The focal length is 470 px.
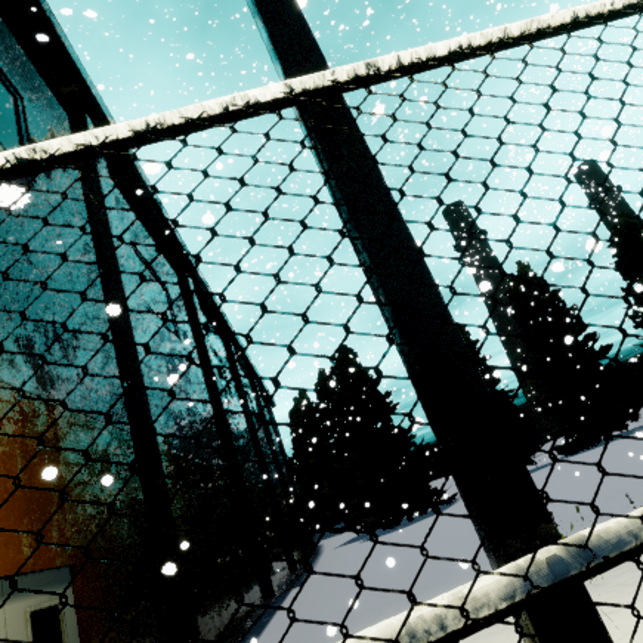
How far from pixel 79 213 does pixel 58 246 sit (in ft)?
8.02

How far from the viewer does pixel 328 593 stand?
14.0 meters

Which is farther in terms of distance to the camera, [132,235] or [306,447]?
[306,447]

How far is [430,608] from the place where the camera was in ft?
3.42

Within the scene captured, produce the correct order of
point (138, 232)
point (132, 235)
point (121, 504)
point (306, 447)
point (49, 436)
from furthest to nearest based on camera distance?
point (306, 447) > point (138, 232) > point (132, 235) > point (121, 504) > point (49, 436)

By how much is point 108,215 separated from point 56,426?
7302mm

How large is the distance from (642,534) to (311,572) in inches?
29.7

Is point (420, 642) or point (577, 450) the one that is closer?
point (420, 642)

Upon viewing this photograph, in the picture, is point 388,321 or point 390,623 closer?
point 390,623

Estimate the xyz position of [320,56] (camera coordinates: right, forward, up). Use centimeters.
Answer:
(0, 202, 112)

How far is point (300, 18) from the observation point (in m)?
2.11

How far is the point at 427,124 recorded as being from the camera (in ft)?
4.93

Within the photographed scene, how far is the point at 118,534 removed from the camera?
876cm

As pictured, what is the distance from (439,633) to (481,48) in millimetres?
1808

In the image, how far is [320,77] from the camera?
5.25 feet

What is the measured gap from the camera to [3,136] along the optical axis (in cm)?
1010

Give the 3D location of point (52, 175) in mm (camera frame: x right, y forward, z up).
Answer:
(-6323, 11711, 3475)

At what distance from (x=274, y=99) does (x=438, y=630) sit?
61.7 inches

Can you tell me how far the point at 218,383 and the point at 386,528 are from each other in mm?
23805

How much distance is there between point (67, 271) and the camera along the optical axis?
34.7ft

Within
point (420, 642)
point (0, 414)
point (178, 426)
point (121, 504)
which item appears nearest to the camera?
point (420, 642)

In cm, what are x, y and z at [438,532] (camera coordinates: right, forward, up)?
(454, 1784, -810)

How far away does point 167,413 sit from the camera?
14.4m
